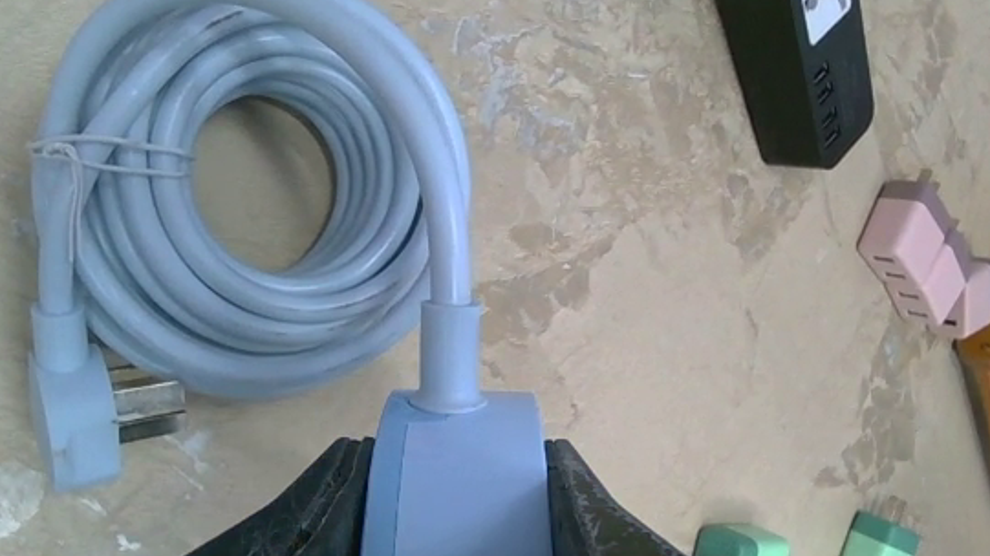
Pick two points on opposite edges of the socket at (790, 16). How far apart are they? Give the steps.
True size ~ 6.0 cm
Edges: (723, 28), (860, 5)
Size in the image = sqrt((860 - 723)**2 + (28 - 5)**2) = 139 px
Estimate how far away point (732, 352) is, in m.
0.386
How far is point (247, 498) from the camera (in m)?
0.250
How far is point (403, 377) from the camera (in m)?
0.277
